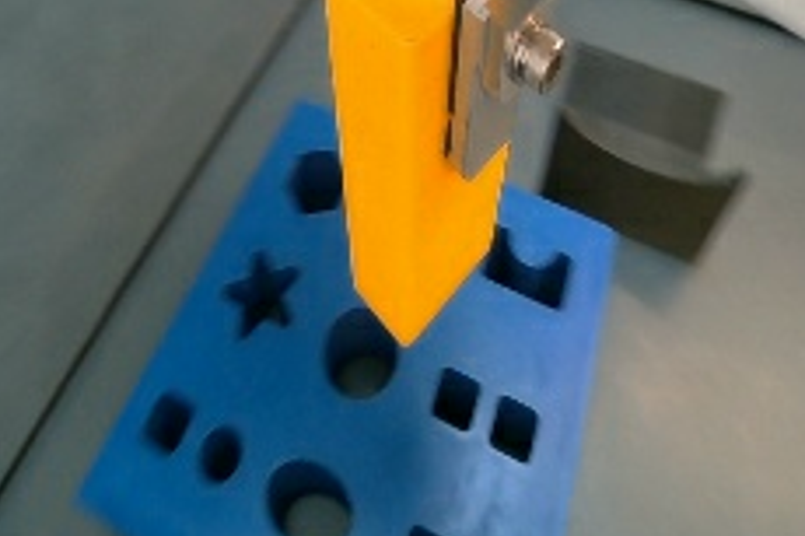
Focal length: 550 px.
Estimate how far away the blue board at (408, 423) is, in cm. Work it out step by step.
Real span ≈ 22.6 cm
Edges: (171, 326), (570, 490)
Span in pixels = √((570 - 171)² + (490 - 326)²) = 431 px
Distance from the camera = focal length · real span / span in pixels = 550 · 22.6 / 431 = 28.8 cm
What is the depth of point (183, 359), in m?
0.30
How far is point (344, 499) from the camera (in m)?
0.29
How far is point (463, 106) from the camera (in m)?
0.13
